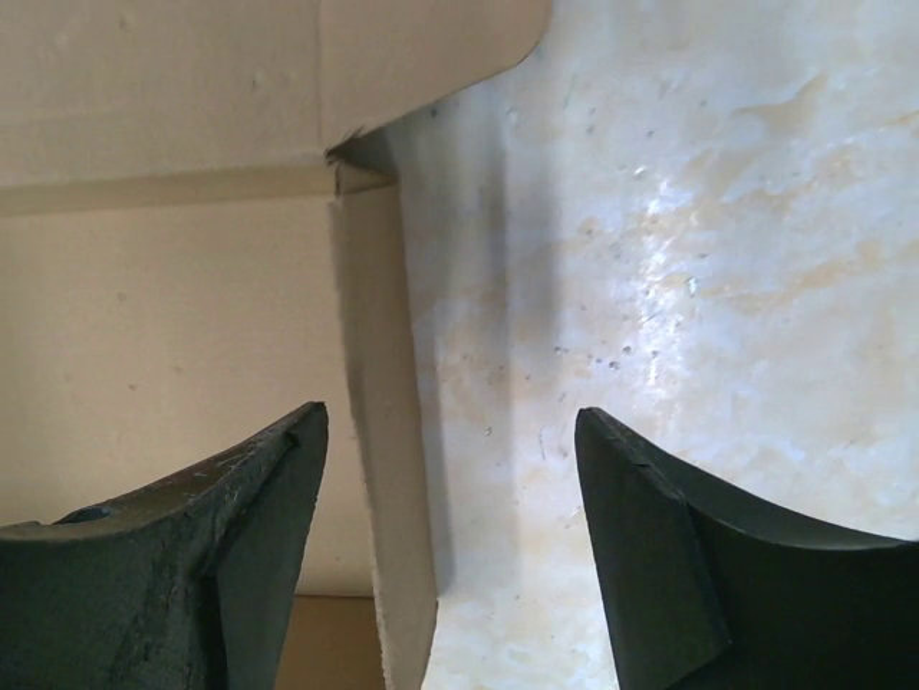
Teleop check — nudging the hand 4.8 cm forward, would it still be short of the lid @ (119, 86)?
yes
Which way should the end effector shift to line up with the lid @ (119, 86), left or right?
left
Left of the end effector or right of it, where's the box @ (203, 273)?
left
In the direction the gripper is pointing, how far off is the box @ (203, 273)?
7.9 cm
